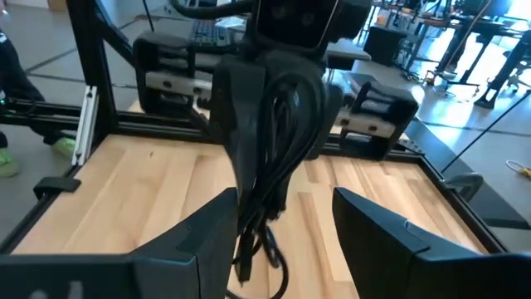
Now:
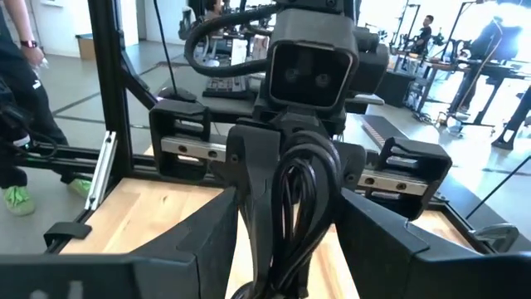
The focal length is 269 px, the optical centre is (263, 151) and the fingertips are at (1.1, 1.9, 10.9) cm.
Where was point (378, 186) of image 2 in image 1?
[352, 127]
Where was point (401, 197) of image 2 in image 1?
[372, 139]
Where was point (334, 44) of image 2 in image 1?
out of view
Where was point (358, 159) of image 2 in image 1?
[337, 98]
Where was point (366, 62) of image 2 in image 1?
[351, 3]
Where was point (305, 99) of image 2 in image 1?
[290, 39]
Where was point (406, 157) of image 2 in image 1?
[380, 101]
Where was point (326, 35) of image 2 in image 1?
out of view
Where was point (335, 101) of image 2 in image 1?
[319, 41]
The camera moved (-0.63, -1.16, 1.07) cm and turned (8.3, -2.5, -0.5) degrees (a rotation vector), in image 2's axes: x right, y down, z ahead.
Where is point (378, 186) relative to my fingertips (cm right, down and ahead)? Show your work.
Match in image 1: (352, 127)
Lens distortion: small
Corrected for the turn = (352, 127) rotated by (-8.3, 2.5, 0.5) degrees = (365, 167)
Parallax in y = 167 - 186 = -19 px
Pixels from centre = 167 - 151 = 16 px
Depth = (focal length * move down - pixels from centre * move ahead) / parallax = (269 * (-1.16) - 16 * 1.07) / (-19) = (-312.04 - 17.12) / (-19) = -329.16 / (-19) = 17.3 cm
Right of the camera = (x - centre x) * depth / focal length = (378 - 263) * 17.3 / 269 = 7.4 cm
Down from the camera = (y - centre y) * depth / focal length = (186 - 151) * 17.3 / 269 = 2.3 cm
From the fingertips = (right, down, depth) - fingertips = (7.4, 2.3, 17.3) - (1.1, 1.9, 10.9) = (6.3, 0.4, 6.4) cm
Would closing now pinch that exact spot? no
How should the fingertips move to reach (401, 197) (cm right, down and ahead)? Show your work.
Match in image 1: (372, 139)
Lens distortion: small
Corrected for the turn = (372, 139) rotated by (-8.3, 2.5, 0.5) degrees = (386, 179)
Parallax in y = 179 - 197 = -18 px
Pixels from centre = 179 - 151 = 28 px
Depth = (focal length * move down - pixels from centre * move ahead) / parallax = (269 * (-1.16) - 28 * 1.07) / (-18) = (-312.04 - 29.96) / (-18) = -342 / (-18) = 19.0 cm
Right of the camera = (x - centre x) * depth / focal length = (401 - 263) * 19.0 / 269 = 9.7 cm
Down from the camera = (y - centre y) * depth / focal length = (197 - 151) * 19.0 / 269 = 3.2 cm
From the fingertips = (right, down, depth) - fingertips = (9.7, 3.2, 19.0) - (1.1, 1.9, 10.9) = (8.6, 1.3, 8.1) cm
Would closing now pinch that exact spot? no
